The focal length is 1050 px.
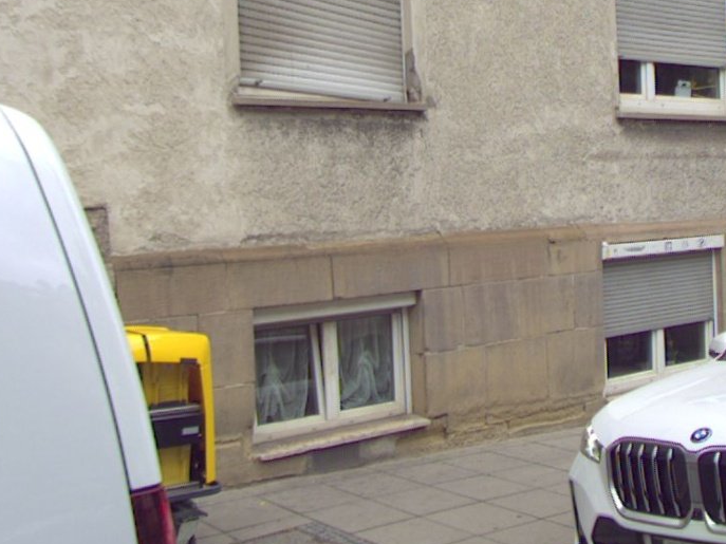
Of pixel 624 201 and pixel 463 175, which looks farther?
pixel 624 201

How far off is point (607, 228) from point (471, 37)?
6.83ft

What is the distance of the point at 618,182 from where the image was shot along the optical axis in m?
9.17

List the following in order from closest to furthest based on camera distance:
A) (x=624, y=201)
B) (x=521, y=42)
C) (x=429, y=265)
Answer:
(x=429, y=265) < (x=521, y=42) < (x=624, y=201)

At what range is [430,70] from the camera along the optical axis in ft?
25.8

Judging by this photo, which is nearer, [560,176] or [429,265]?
[429,265]

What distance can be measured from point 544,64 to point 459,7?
3.24 feet

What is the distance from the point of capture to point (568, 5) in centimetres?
876

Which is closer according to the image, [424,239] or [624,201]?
[424,239]

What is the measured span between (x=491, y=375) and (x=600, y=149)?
228 centimetres

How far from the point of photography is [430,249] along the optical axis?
307 inches

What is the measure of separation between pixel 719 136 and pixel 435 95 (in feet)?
11.9

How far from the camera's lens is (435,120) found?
25.9 ft

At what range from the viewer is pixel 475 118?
8.19m

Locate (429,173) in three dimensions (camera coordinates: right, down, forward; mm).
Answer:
(534, -715, 7919)

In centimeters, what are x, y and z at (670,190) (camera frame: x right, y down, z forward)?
(290, -73, 961)

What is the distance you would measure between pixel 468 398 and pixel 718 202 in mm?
3687

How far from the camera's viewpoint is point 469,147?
321 inches

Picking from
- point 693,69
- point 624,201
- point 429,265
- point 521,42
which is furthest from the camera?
point 693,69

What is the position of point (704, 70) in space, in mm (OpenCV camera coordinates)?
(3558, -2007, 10602)

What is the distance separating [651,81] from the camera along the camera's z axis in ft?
38.8

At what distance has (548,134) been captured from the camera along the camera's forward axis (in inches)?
341

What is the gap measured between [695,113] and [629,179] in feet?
3.75
